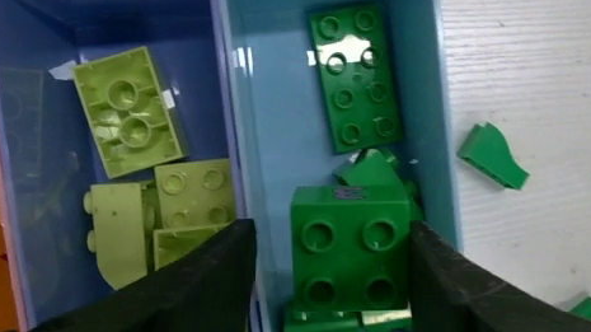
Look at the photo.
Operator: Shifting the dark green curved lego at (484, 149) which way, right or left in the camera view, would widen the horizontal gap between it and the green brick at (136, 134)?
A. left
B. right
Robot: B
Operator: If the dark green curved lego at (484, 149) were exchanged with the green brick at (136, 134), would the dark green curved lego at (484, 149) have to travel rightward in the camera's view?
A. no
B. yes
Robot: A
